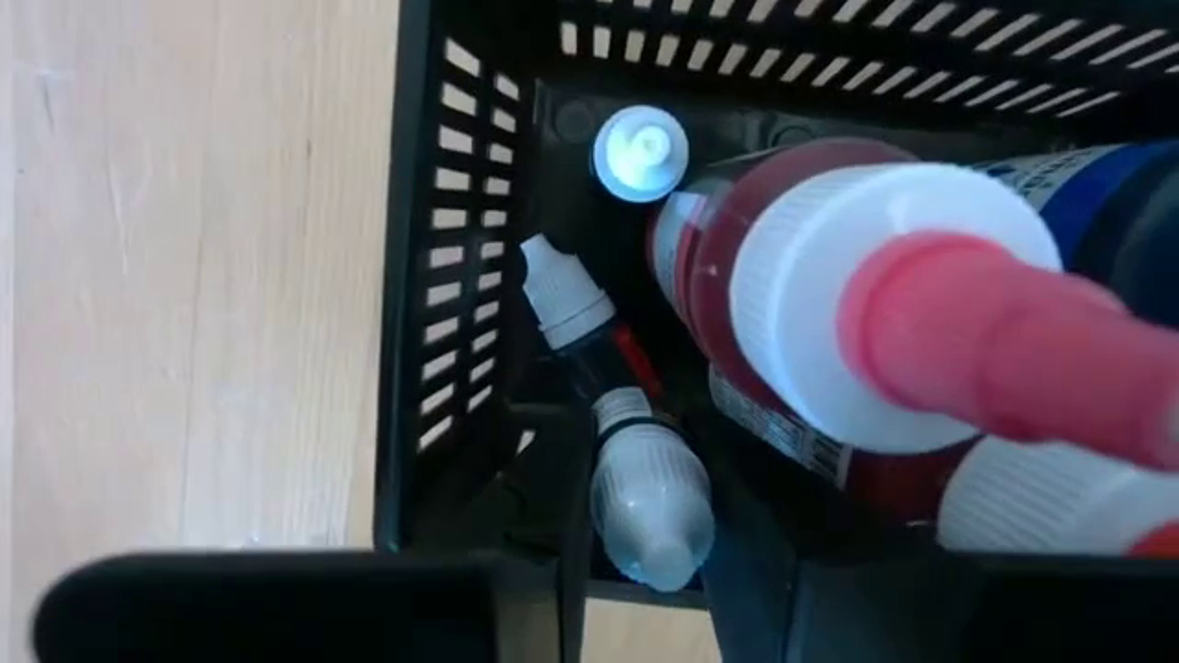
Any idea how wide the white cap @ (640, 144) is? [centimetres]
1.8 cm.

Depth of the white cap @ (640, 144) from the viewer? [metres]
0.108 m.

